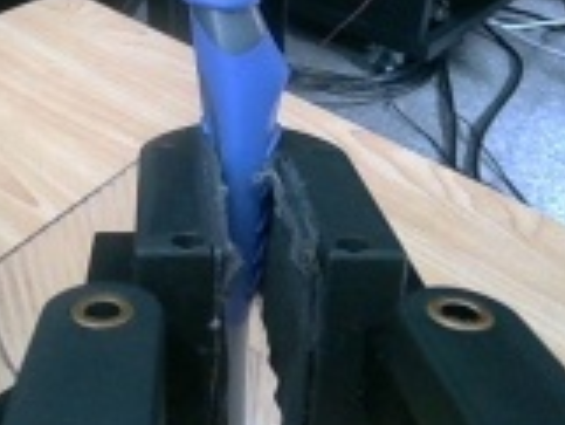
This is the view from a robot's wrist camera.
From the camera, how far is the spot at (345, 328)?
Answer: around 80 mm
The spot at (278, 300) from the spot at (510, 328), distance?
Answer: around 28 mm
For the spot at (556, 331) and the spot at (278, 300), whose distance to the camera is larger?
Answer: the spot at (556, 331)
Can you tell how far the spot at (486, 72) is from the camera?
Answer: around 1837 mm
how far away is the spot at (510, 328) from the camera in this shot
Answer: around 73 mm
Does the spot at (184, 286) fall at a range of less than 100 mm from the camera?
Answer: yes
